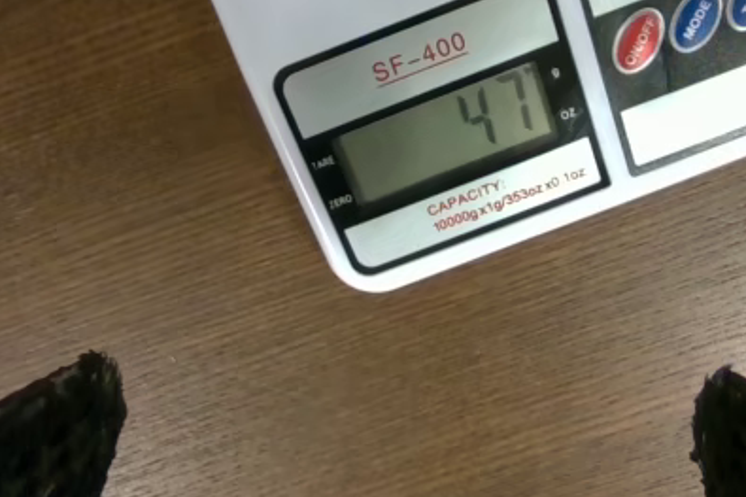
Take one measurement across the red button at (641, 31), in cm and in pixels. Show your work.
True size ≈ 1.6 cm
Edge pixels: (626, 72), (651, 9)
Size in the image = √((651 - 626)² + (72 - 9)²) = 68 px
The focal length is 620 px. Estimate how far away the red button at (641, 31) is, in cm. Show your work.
Depth = focal length · true size / size in the image = 620 · 1.6 / 68 = 14.6 cm
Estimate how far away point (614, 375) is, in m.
0.18
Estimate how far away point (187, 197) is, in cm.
17.1
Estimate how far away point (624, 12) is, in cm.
14.5
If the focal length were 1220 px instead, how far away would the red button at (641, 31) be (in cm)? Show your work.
Depth = focal length · true size / size in the image = 1220 · 1.6 / 68 = 28.7 cm
